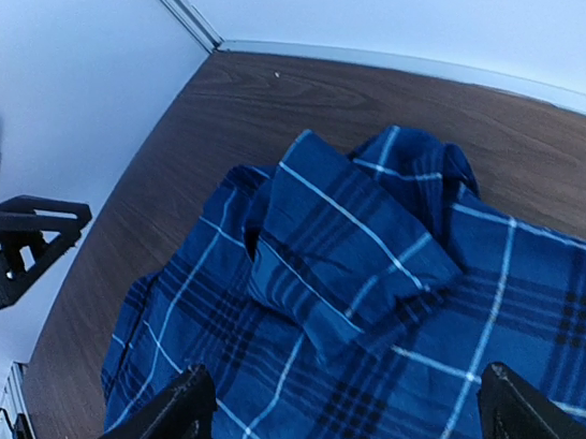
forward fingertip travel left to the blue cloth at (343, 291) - 113 millimetres.
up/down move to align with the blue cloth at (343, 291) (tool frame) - Down by 54 millimetres.
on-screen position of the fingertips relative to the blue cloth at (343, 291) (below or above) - Below.
